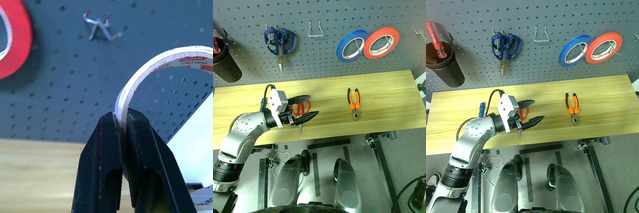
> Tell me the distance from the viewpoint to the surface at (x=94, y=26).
21.6 cm.
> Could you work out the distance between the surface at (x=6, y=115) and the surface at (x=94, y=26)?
20.3 cm.
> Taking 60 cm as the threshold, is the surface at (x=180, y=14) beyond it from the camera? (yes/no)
No.
